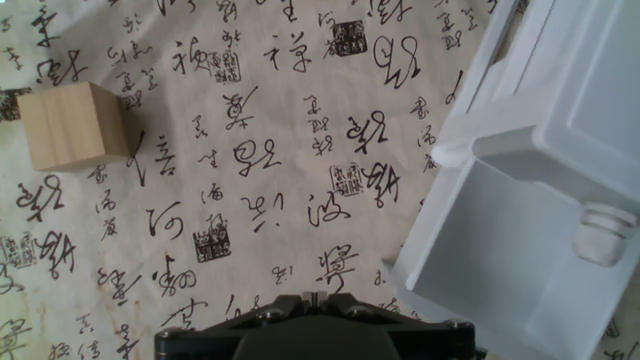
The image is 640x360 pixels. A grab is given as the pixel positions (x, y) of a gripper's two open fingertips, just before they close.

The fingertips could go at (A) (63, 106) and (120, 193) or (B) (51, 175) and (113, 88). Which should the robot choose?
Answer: B

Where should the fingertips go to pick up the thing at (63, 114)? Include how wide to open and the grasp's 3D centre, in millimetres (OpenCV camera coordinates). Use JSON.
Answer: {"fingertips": [[67, 83], [89, 177]], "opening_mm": 82, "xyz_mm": [-209, -39, 387]}

